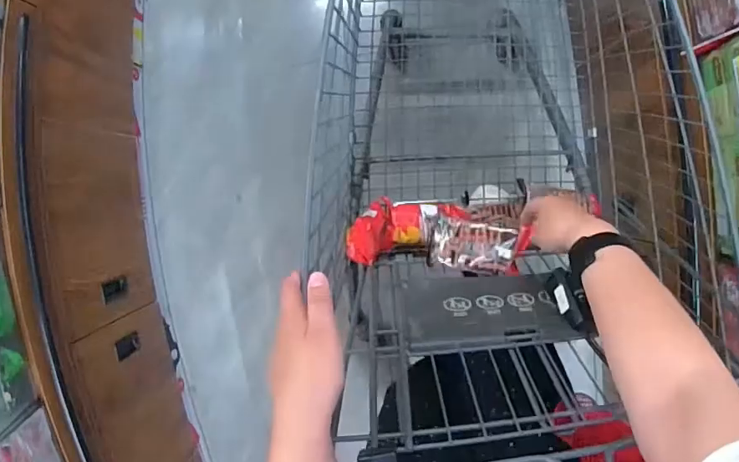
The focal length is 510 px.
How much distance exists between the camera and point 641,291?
14.41 inches

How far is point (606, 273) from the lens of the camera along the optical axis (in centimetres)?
41.0

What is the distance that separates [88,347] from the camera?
90.5cm

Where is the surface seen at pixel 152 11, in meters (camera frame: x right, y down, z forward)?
(-0.645, -0.617, 1.277)

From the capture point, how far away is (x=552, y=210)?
523mm

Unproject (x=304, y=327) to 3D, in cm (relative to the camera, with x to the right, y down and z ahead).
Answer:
(-5.1, 7.2, 38.9)

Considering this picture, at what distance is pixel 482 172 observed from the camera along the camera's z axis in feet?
4.71

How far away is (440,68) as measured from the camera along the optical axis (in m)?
1.31

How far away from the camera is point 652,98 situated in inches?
30.08

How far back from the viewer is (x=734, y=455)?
0.698ft

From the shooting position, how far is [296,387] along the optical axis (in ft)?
1.17
